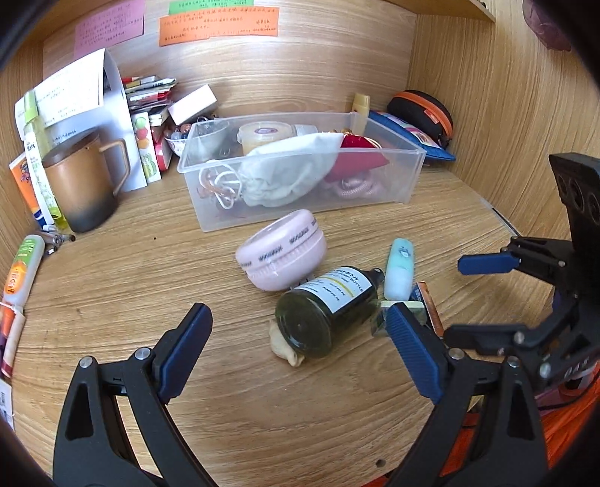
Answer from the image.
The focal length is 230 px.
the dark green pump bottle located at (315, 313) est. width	34 mm
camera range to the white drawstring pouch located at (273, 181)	202 mm
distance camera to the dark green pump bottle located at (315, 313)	108 mm
